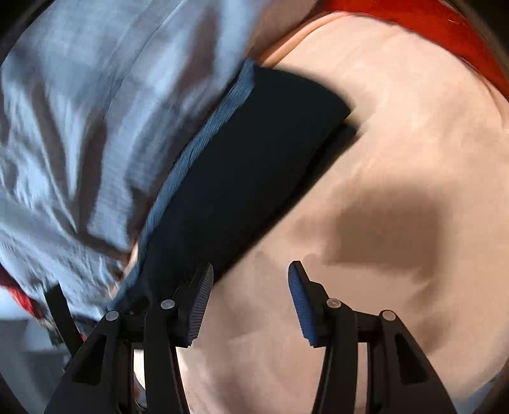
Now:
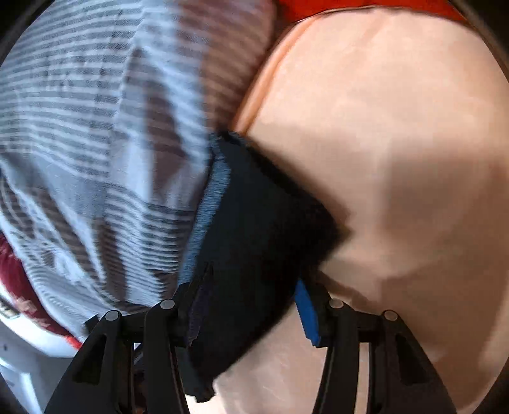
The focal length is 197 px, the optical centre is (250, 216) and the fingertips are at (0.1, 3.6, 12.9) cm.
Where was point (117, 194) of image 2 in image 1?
[131, 90]
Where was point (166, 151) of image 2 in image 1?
[199, 60]
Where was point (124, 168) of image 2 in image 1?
[151, 66]
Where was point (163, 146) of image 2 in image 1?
[198, 56]
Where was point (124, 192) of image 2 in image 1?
[140, 88]
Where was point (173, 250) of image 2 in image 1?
[165, 157]
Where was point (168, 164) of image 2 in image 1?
[196, 71]
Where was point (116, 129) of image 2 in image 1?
[161, 28]
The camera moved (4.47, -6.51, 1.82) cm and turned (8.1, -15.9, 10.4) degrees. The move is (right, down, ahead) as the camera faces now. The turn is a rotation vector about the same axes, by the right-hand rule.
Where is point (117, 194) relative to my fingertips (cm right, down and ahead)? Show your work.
Same point in image 1: (131, 90)
Lens distortion: too large to triangulate
Estimated depth ≈ 17.2 cm
Right of the camera ≈ -13.9 cm
Down from the camera ≈ -2.3 cm
From the fingertips = (right, down, depth) - fingertips = (-13.9, -2.3, 17.2) - (0.1, 3.6, 12.9) = (-14.0, -5.9, 4.3) cm
Between the fingers? no
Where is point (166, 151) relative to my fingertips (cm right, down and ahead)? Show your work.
Same point in image 1: (199, 60)
Lens distortion: too large to triangulate
Estimated depth ≈ 15.6 cm
Right of the camera ≈ -7.3 cm
Down from the camera ≈ -5.7 cm
From the fingertips = (right, down, depth) - fingertips = (-7.3, -5.7, 15.6) - (0.1, 3.6, 12.9) = (-7.4, -9.3, 2.7) cm
Between the fingers? no
